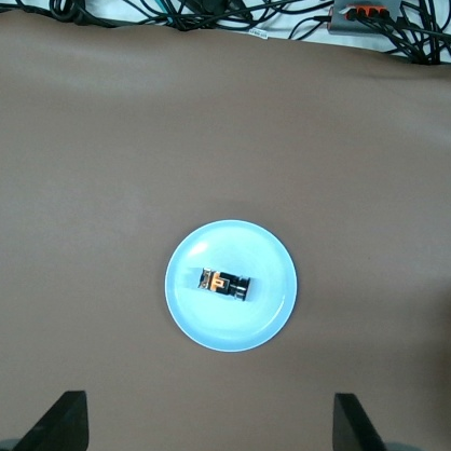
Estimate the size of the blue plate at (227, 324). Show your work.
Actual size ~ 18.6 cm
Opposite edges: (230, 220), (230, 351)
Size in the image = 351 - 220 = 131 px
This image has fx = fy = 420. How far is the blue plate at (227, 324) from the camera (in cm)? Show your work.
Depth = focal length * actual size / size in the image = 420 * 18.6 / 131 = 59.6 cm
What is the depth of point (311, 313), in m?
0.61
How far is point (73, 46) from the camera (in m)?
0.61
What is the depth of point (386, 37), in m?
0.62
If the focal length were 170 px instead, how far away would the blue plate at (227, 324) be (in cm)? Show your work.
Depth = focal length * actual size / size in the image = 170 * 18.6 / 131 = 24.1 cm
